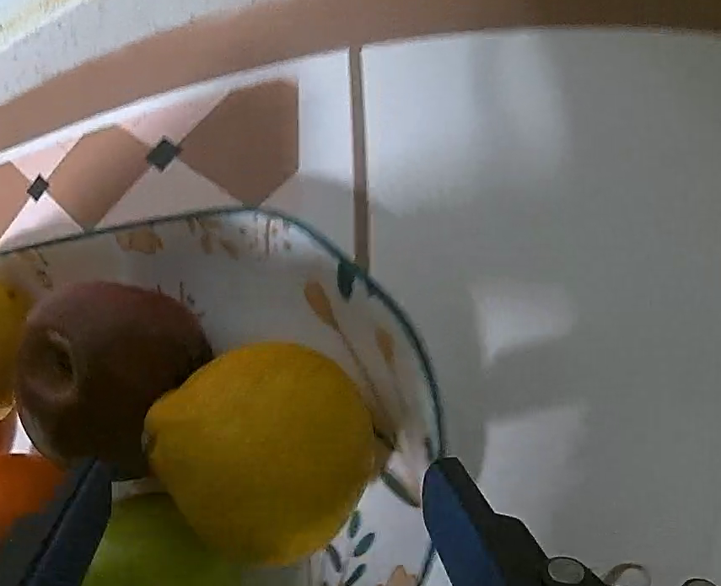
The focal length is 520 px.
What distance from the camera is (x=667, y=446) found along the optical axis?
0.438ft

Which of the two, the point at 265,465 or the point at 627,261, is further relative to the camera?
the point at 627,261

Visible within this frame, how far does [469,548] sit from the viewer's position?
0.09m

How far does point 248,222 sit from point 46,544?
105mm

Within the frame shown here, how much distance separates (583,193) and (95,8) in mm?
198

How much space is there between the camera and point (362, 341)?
0.473ft

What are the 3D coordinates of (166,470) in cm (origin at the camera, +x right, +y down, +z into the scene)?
(-4.5, 4.2, 11.1)

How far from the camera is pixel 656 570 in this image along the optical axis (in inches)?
5.07

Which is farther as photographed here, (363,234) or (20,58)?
(20,58)

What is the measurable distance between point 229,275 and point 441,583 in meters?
0.12

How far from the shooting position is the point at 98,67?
0.21 m

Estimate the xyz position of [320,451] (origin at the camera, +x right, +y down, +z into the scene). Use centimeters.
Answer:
(-0.8, 3.5, 11.1)

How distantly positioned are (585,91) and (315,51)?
9.7 centimetres

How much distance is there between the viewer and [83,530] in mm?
80

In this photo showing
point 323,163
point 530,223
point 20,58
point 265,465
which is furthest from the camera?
point 20,58

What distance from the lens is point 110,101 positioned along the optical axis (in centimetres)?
20.8

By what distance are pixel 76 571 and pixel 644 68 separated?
20.7 centimetres

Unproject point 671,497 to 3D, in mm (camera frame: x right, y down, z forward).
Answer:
(99, 59, 131)

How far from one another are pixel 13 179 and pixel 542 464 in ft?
0.90

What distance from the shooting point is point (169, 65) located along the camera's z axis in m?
0.20

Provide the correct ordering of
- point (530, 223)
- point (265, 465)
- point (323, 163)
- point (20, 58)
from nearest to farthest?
point (265, 465)
point (530, 223)
point (323, 163)
point (20, 58)

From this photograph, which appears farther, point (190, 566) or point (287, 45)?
point (287, 45)

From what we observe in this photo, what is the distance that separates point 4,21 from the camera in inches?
7.06
